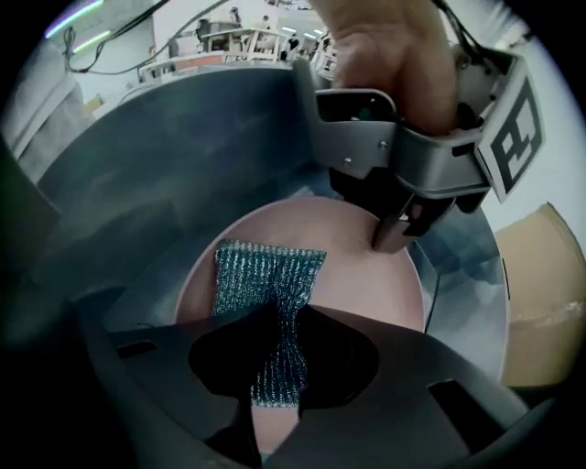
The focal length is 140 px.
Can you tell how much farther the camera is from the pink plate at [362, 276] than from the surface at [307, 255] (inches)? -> 1.4 inches
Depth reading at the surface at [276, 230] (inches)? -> 4.9 inches
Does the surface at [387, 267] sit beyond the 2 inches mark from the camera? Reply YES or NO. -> YES
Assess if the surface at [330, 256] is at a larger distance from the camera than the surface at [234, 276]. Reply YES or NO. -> YES
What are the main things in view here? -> A pink plate, a teal mesh scrubber, a grey basin, two grippers, a person's hand, a black-and-white marker and a cardboard box.
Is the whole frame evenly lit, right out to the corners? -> No, the corners and much of the lower edge are very dark, while the background at the top is bright.
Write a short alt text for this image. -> A wide-angle view from a gripper holding a shiny mesh scrubber over a plate in a grey basin, with a second hand-held gripper at the plate's edge.
